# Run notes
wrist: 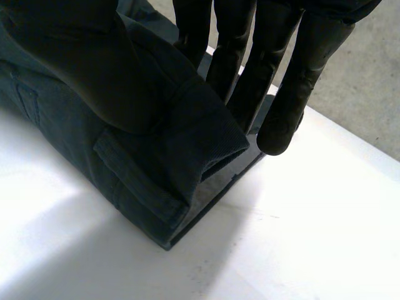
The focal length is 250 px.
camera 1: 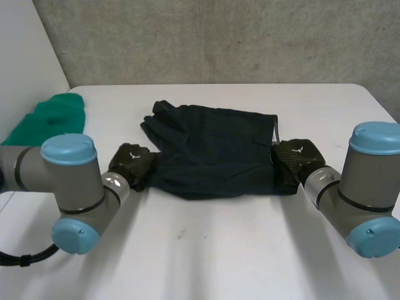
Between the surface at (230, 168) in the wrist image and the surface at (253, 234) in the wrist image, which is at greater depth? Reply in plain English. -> The surface at (230, 168) in the wrist image, I'd say.
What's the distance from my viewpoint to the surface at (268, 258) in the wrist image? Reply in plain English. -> About 164mm from the camera.
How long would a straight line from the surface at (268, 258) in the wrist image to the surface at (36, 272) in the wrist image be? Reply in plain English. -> I get 132mm.
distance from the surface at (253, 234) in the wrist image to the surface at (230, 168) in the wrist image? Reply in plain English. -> About 69mm.
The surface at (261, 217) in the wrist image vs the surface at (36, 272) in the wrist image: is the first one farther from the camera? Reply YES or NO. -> YES
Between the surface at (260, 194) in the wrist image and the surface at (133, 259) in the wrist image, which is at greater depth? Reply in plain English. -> Looks like the surface at (260, 194) in the wrist image.
